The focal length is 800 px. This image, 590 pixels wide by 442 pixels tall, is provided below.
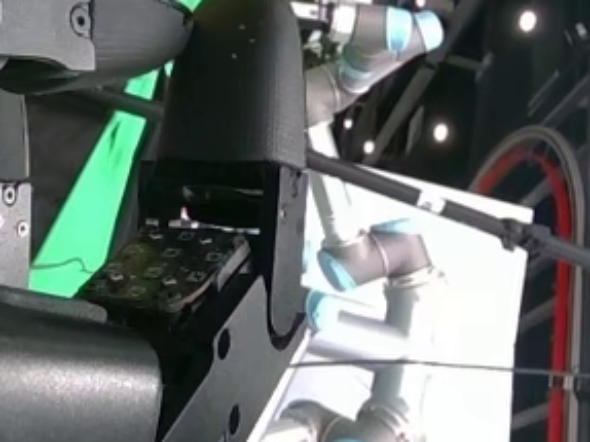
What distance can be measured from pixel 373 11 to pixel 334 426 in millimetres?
914

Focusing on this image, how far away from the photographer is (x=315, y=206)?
1914 millimetres

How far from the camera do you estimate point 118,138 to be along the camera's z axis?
1.021m

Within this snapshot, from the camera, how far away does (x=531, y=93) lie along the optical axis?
5714 mm

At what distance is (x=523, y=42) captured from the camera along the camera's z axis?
5921 mm

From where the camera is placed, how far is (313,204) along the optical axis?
1.924 metres

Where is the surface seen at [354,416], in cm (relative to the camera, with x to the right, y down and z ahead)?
(13.0, 44.4, 190.8)

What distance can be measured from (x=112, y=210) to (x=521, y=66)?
528.2 cm

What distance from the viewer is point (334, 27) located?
4.598 ft

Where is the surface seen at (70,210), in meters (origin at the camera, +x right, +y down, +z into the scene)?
(-0.268, -0.012, 0.937)

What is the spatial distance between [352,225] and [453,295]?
0.489m

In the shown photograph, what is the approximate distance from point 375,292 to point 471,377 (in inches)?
16.06

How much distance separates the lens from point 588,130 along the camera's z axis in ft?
16.514

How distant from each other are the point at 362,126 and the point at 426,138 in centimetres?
49.9

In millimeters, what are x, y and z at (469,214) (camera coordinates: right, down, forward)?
(212, -9, 1034)

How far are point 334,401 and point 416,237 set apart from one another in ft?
1.410

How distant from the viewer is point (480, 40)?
253.95 inches

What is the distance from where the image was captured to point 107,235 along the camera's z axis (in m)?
1.094
